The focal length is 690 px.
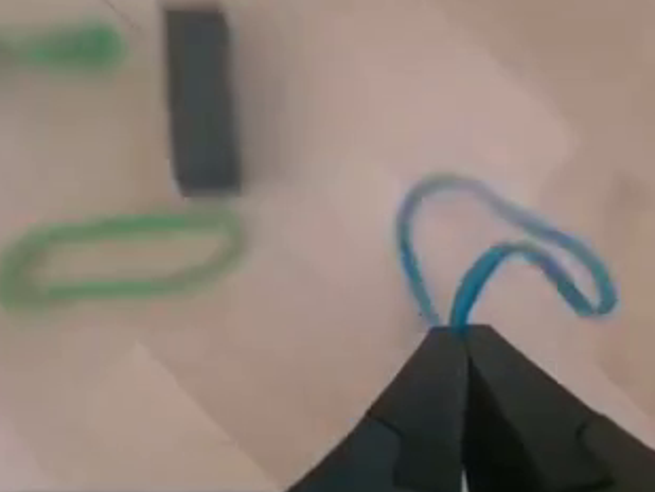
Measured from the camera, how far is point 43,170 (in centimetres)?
22.6

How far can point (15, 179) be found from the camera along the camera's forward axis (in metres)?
0.227

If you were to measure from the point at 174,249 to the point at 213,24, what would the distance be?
0.226 feet

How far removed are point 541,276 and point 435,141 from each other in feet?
0.171

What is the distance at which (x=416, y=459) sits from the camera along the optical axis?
6.5 centimetres

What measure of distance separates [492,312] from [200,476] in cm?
10.0

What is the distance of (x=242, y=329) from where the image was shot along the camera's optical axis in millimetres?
212

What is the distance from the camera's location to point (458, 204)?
208 millimetres

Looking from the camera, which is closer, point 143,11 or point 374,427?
point 374,427

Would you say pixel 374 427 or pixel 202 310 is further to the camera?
pixel 202 310

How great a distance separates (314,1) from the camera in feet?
0.724

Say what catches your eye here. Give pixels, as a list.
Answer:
- blue rubber band (505, 257)
- black band (196, 88)

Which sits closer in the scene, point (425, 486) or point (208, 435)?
point (425, 486)

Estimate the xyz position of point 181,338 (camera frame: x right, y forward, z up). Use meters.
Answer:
(-0.044, 0.214, -0.028)

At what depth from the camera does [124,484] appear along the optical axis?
0.694 ft

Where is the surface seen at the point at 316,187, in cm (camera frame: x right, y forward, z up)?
(-0.3, 21.4, 1.8)

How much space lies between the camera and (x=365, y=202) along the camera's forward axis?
0.694 feet

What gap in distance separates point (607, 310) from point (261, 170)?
4.44 inches
